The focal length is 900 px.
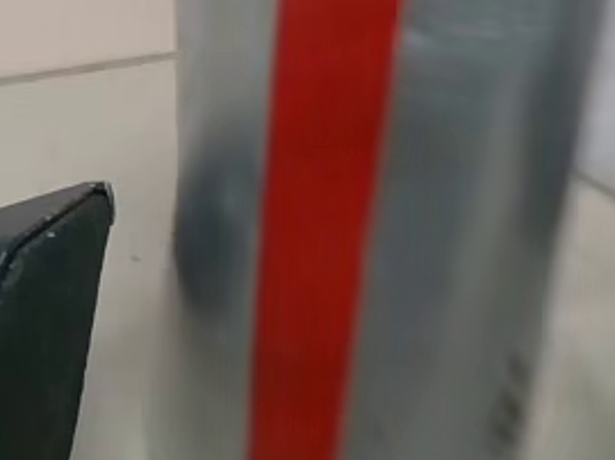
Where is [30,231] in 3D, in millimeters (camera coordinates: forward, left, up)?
(82, 25, 0)

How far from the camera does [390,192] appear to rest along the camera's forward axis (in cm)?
8.0

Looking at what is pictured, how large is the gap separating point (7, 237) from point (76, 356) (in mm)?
20

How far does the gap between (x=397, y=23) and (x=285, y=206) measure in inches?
0.78

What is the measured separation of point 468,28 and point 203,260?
36 mm

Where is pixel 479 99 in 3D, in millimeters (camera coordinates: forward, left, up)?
(77, -15, 11)

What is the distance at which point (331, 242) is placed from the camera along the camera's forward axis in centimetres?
8.3

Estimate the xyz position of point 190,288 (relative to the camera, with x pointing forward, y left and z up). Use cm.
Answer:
(9.6, 1.2, -0.6)

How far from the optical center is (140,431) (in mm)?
119

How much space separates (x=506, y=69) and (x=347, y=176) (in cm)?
1.7

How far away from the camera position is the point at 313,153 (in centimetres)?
7.8

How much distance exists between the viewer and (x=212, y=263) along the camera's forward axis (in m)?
0.09

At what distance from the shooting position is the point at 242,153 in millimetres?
82

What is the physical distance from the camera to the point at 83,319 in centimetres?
9.7

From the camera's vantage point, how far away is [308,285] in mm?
85

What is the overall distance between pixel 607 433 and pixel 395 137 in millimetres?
63

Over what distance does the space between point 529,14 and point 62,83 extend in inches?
6.05

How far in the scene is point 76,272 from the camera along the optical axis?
0.307 feet
